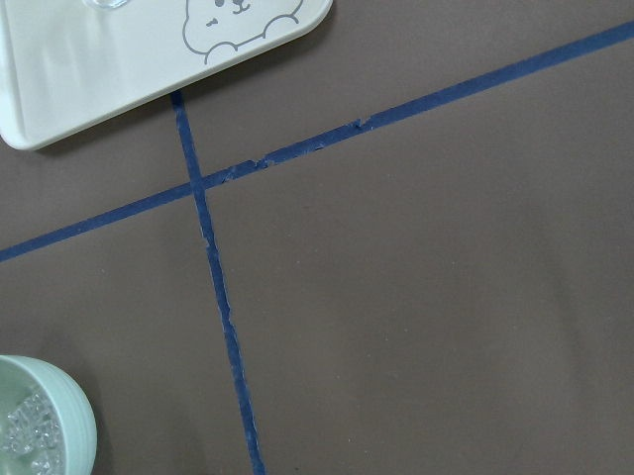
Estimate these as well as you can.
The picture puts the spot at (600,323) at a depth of 267 mm.
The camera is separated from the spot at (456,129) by 298 mm.
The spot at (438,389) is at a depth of 291 mm.
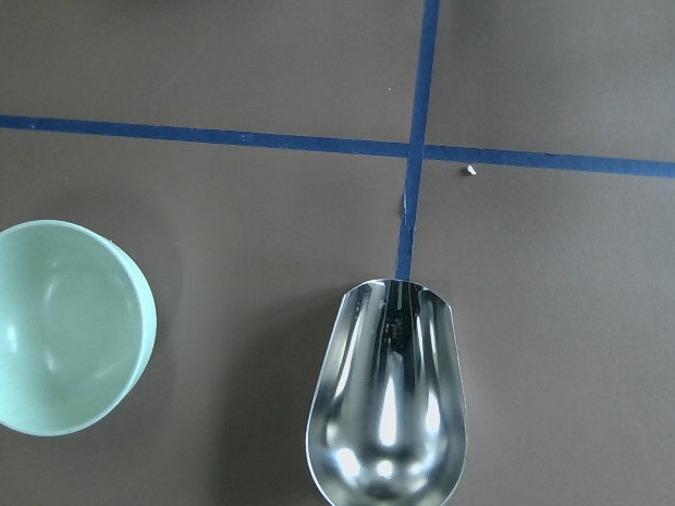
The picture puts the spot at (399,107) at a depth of 351 mm.
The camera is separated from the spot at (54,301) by 368 mm.
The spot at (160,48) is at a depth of 370 mm.
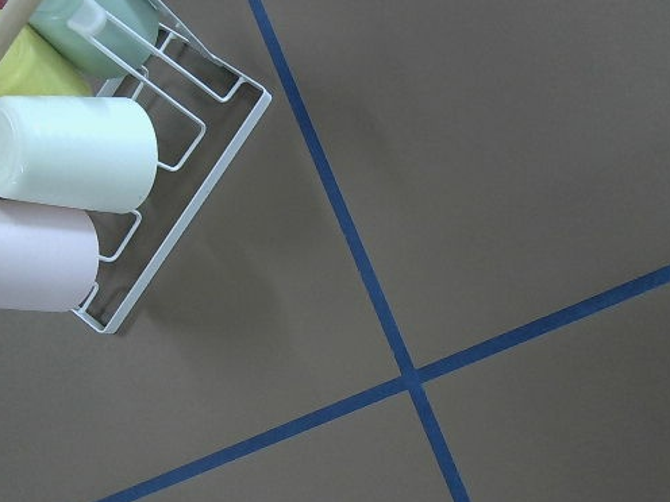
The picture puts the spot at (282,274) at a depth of 460 mm.
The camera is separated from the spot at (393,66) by 465 mm.
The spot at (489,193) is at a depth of 430 mm.
